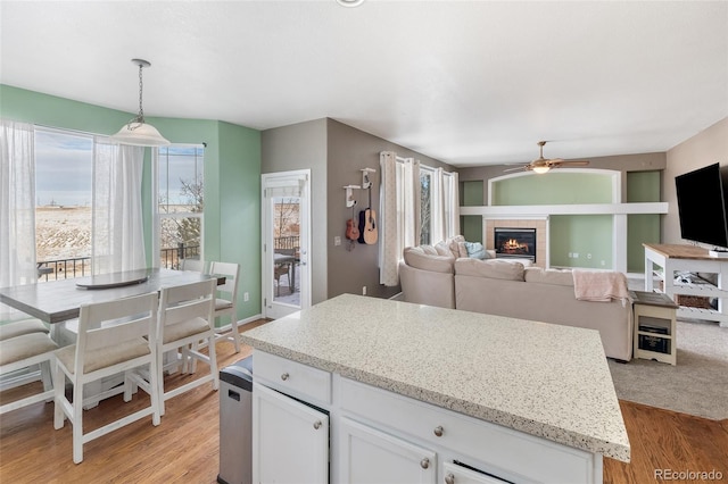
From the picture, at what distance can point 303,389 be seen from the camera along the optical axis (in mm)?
1323

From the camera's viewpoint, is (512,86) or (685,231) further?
(685,231)

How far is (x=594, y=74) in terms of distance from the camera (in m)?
2.93

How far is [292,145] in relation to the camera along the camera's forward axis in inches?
176

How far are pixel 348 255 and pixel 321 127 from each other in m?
1.65

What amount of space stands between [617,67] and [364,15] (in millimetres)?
2187

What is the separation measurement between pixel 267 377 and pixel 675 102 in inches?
189

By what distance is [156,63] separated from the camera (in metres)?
2.67

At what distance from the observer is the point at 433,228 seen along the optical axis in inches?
275

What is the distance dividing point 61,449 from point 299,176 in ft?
10.7

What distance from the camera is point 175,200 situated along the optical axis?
4.26 metres

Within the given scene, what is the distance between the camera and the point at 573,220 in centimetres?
787

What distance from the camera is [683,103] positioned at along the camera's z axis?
146 inches

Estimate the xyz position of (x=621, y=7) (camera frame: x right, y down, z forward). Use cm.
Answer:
(150, -136, 200)

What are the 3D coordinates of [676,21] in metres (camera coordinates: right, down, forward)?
(1.94, -1.37, 2.14)

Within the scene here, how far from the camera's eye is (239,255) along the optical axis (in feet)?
14.9

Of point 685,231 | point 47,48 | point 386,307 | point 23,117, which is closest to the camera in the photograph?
point 386,307

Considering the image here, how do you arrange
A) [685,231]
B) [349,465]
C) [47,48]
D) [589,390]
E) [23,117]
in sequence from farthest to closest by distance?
[685,231]
[23,117]
[47,48]
[349,465]
[589,390]

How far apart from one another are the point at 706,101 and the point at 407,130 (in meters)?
3.23

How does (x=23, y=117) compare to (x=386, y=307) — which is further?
(x=23, y=117)

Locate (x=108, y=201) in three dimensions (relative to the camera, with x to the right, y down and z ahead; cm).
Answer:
(-277, -44, 374)

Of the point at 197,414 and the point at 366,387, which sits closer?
the point at 366,387

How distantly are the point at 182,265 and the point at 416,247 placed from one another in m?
3.27
